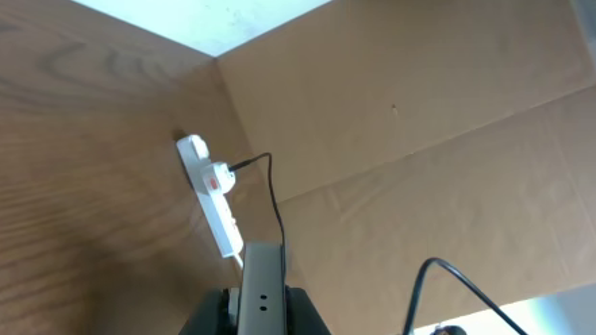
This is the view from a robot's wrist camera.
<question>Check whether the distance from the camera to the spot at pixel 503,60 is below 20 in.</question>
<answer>no</answer>
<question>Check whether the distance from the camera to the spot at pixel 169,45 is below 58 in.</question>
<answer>yes</answer>
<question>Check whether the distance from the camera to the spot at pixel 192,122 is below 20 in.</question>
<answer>no</answer>
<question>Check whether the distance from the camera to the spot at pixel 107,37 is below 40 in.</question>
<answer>yes</answer>
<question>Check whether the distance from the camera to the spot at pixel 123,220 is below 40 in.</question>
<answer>yes</answer>
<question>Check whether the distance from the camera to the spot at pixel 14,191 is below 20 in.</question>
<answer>yes</answer>
